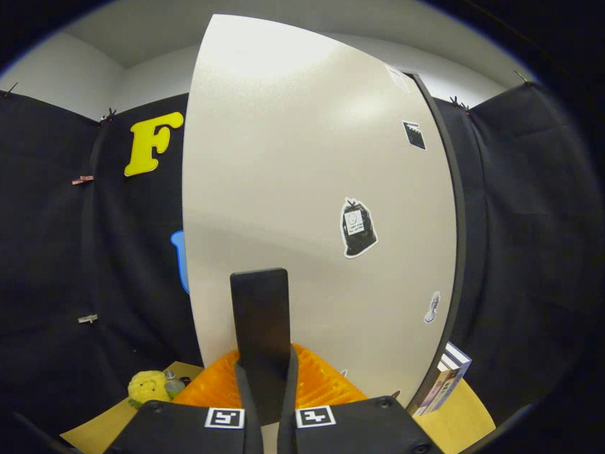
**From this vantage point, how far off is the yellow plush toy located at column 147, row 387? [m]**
0.401

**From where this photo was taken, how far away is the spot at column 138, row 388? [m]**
0.383

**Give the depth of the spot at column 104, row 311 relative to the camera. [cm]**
66.4

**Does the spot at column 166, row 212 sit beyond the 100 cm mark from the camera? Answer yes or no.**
No

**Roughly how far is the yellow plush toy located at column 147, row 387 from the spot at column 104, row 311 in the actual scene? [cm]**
49.5

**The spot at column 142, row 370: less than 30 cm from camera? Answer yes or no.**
No

